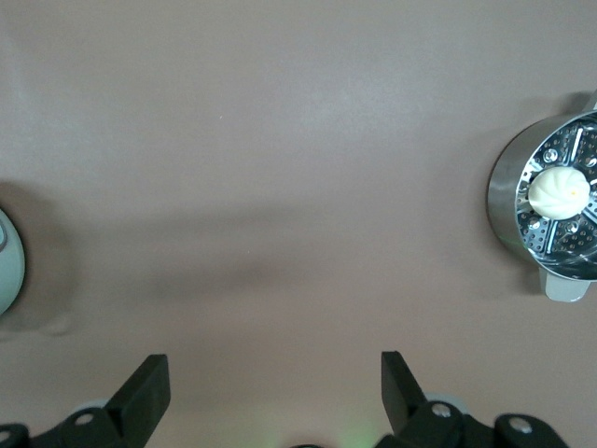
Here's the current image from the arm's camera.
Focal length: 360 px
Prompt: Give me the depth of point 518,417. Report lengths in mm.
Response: Point 518,417 sits about 98 millimetres away.

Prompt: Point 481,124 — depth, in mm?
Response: Approximately 539 millimetres.

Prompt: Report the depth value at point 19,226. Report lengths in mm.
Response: Estimated at 577 millimetres.

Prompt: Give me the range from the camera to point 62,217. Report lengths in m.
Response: Its depth is about 0.575 metres.

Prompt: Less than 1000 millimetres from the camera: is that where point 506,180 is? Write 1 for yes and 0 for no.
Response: 1

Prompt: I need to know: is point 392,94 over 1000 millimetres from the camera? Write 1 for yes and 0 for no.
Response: 0

